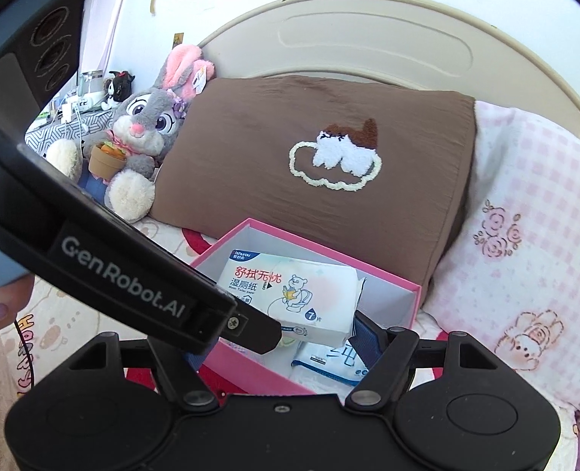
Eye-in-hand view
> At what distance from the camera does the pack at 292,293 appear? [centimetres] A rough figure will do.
14 centimetres
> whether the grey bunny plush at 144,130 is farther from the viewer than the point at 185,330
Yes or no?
yes
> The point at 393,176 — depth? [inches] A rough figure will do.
15 inches
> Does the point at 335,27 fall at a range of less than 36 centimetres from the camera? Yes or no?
no
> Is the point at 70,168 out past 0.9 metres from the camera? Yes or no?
no
